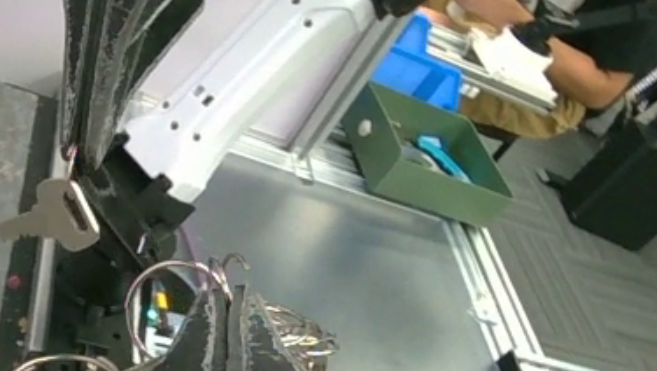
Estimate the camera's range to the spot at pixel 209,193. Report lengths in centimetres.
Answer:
80.4 cm
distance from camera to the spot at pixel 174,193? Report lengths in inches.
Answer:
20.4 in
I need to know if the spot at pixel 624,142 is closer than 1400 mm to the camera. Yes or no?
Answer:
no
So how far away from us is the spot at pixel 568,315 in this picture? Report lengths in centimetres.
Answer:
270.9 cm
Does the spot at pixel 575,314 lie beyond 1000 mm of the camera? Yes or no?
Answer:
yes
